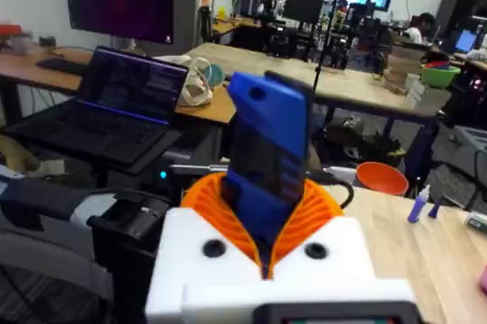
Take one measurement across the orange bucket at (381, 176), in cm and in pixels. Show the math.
Physical span ≈ 14.9 cm
Edge pixels: (356, 169), (408, 186)
Span in the image = √((408 - 356)² + (186 - 169)²) = 55 px
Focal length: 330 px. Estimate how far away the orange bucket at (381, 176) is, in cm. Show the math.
Depth = focal length × physical span / span in the image = 330 × 14.9 / 55 = 89.4 cm
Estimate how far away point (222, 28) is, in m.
3.595
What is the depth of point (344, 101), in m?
2.088
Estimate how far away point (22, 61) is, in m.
1.470
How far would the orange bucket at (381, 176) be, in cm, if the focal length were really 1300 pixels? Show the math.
Depth = focal length × physical span / span in the image = 1300 × 14.9 / 55 = 352.2 cm
